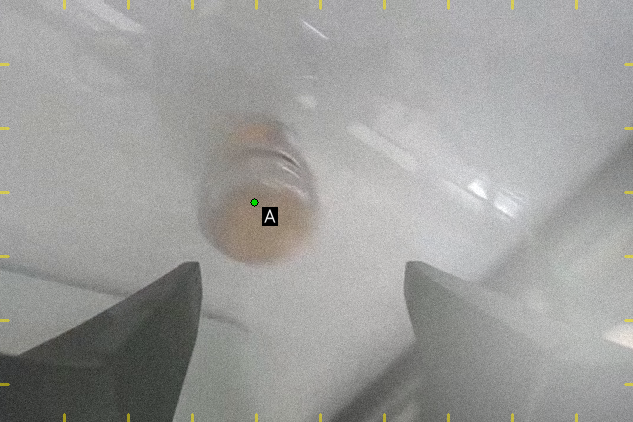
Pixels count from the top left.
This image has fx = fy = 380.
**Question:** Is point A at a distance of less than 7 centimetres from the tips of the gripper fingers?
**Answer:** Yes

